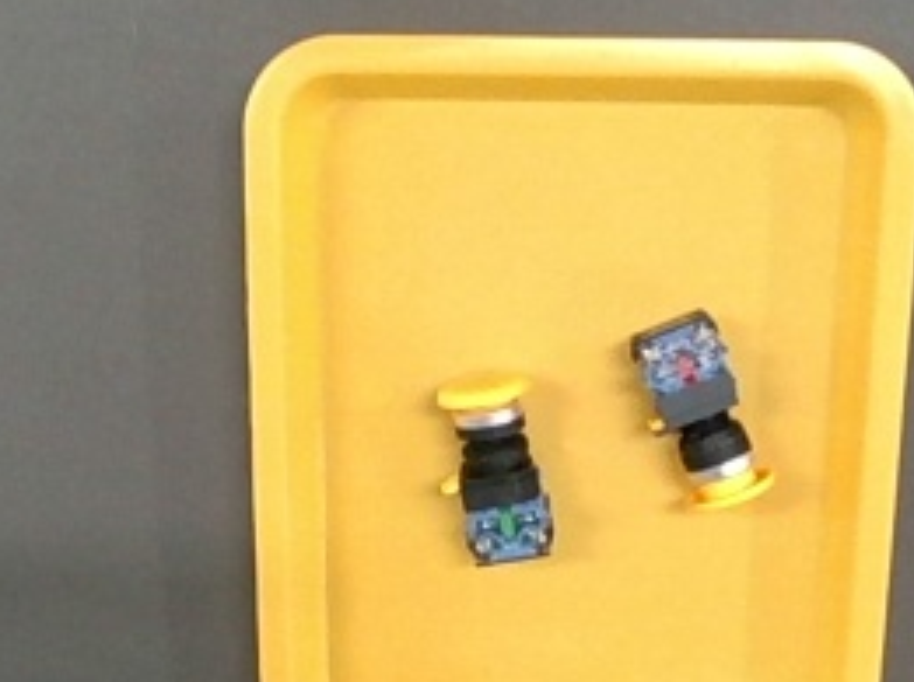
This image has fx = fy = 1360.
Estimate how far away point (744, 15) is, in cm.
54.2
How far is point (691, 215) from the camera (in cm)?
56.0
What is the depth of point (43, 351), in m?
0.59
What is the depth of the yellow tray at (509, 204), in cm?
55.8
